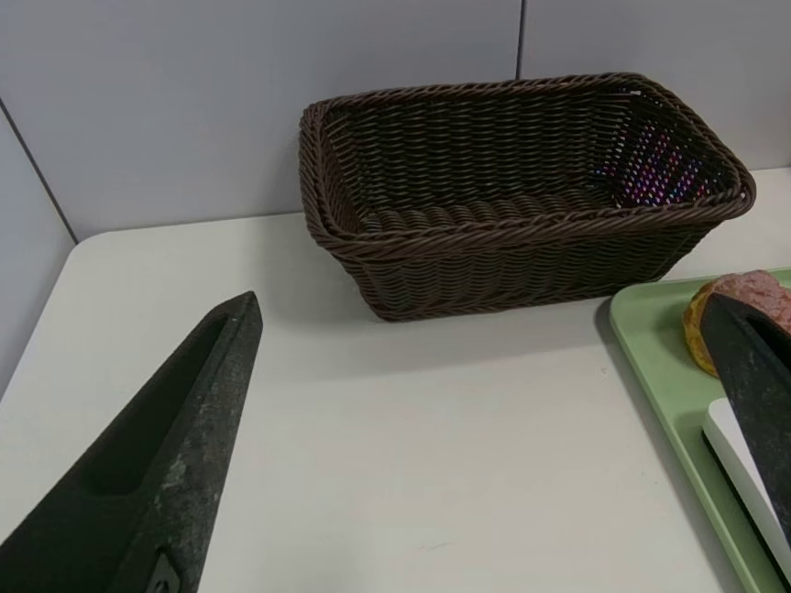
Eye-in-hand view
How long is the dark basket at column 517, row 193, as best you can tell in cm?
29.3
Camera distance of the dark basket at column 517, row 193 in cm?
53.7
